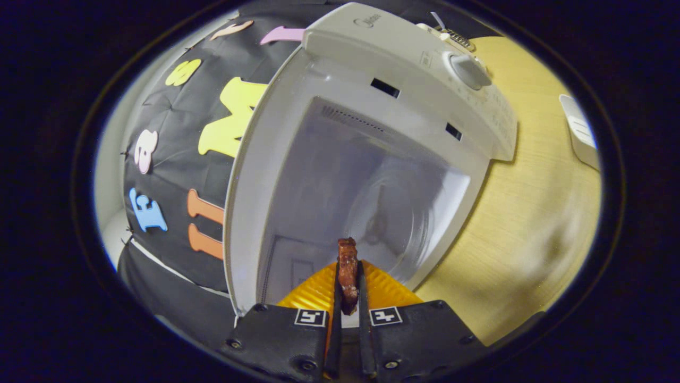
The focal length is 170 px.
- depth margin the point at (343, 261) over the point at (309, 103): 32 millimeters
- shallower of the point at (220, 171) and the point at (249, 216): the point at (249, 216)
- range to the point at (253, 149): 80 millimeters
- lens-to-point at (231, 156) distance: 498 millimeters
- direct distance the point at (220, 171)–the point at (233, 279): 573 millimeters
- the point at (233, 279) distance from viewpoint: 99 millimeters
- dist the point at (249, 216) to the point at (253, 149): 46 millimeters
- real distance the point at (231, 156) to the point at (309, 103): 576 millimeters
